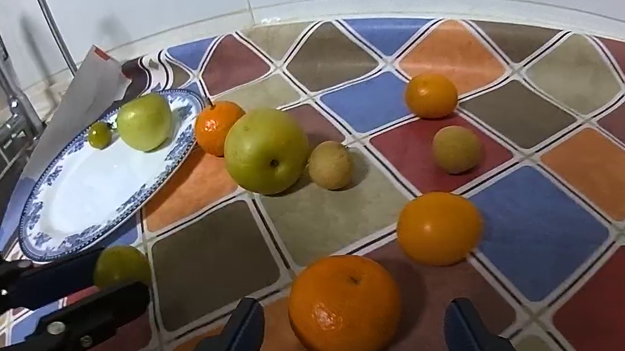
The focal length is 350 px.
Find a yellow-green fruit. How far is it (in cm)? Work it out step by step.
Location: (457, 148)
Opposite edges: (449, 126), (464, 172)
Apparent size = √((464 − 449)² + (172 − 126)²) = 48 px
Actual size ≈ 2.7 cm
Depth = focal length × actual size / apparent size = 350 × 2.7 / 48 = 19.7 cm
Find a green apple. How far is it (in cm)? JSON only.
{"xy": [265, 148], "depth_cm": 17.6}
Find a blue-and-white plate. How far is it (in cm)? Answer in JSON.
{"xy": [89, 189], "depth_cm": 24.3}
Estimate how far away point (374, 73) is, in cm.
28.8
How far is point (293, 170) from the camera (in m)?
0.188
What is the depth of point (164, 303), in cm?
16.2
